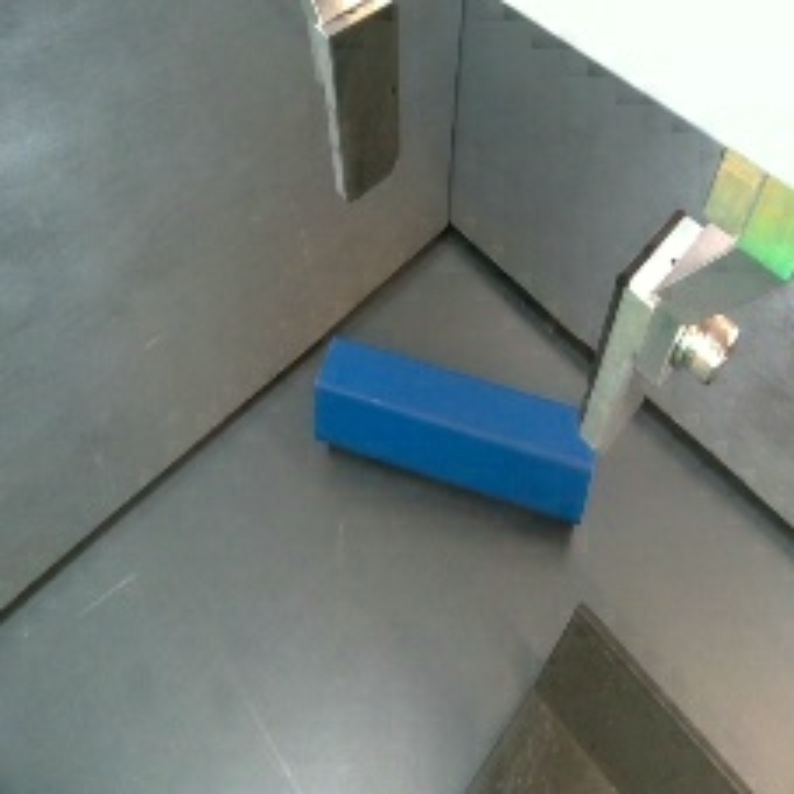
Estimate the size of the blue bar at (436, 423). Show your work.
True span ≈ 14.9 cm
Opposite edges: (315, 387), (593, 470)
Span in pixels = √((593 − 315)² + (470 − 387)²) = 290 px
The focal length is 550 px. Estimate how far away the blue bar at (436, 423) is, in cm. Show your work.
Depth = focal length × true span ÷ span in pixels = 550 × 14.9 ÷ 290 = 28.3 cm
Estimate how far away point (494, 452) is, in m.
0.283
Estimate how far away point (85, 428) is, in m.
0.293
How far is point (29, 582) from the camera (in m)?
0.283
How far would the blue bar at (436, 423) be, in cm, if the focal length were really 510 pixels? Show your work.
Depth = focal length × true span ÷ span in pixels = 510 × 14.9 ÷ 290 = 26.2 cm
